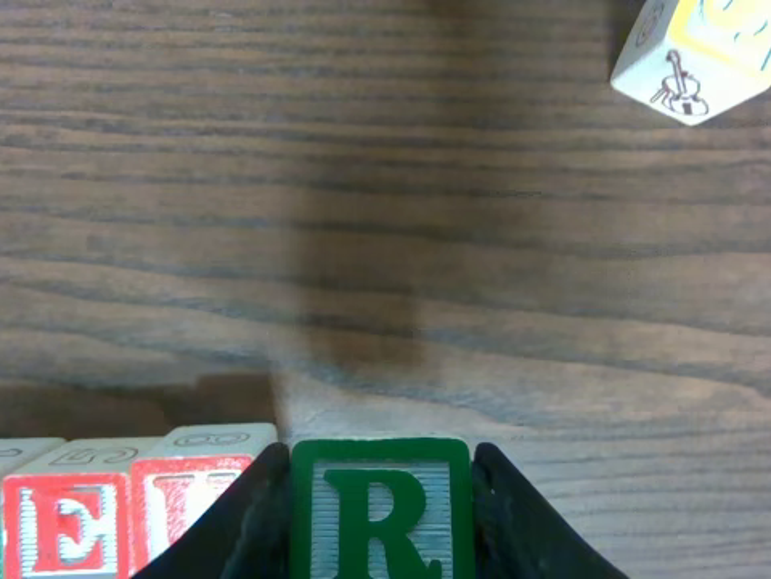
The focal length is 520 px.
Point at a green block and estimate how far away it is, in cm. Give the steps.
Position in the image: (381, 489)
Opposite edges: (294, 508), (469, 508)
Size in the image = 469 - 294 = 175 px
Actual size ≈ 2.7 cm
Depth = focal length × actual size / size in the image = 520 × 2.7 / 175 = 8.0 cm
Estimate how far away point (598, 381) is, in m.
0.154
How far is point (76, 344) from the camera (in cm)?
15.0
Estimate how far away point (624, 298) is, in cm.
15.4
